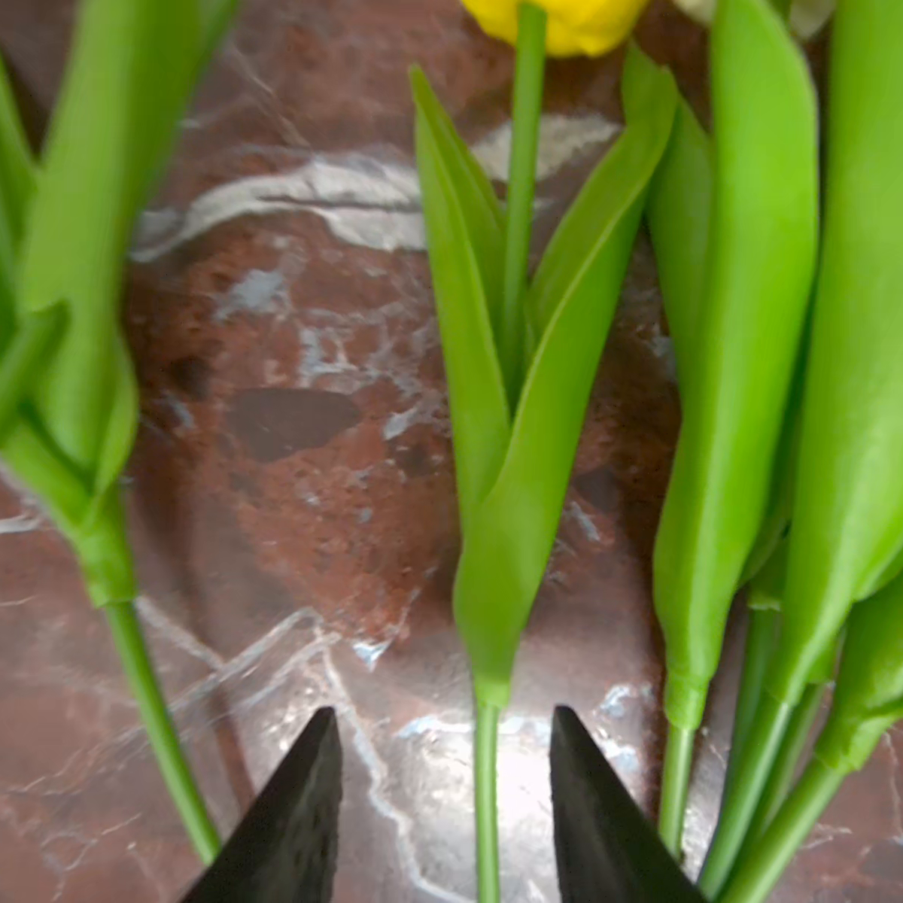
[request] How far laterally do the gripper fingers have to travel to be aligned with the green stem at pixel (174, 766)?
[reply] It comes to 56 mm left.
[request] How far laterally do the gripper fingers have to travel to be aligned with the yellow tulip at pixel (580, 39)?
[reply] It comes to 25 mm right.
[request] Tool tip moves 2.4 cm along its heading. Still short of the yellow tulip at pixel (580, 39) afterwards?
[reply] yes
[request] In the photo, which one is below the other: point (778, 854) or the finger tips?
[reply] Point (778, 854) appears below the finger tips in the photo.
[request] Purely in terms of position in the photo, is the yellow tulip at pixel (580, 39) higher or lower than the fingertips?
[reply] In the photo, the yellow tulip at pixel (580, 39) appears higher than the fingertips.
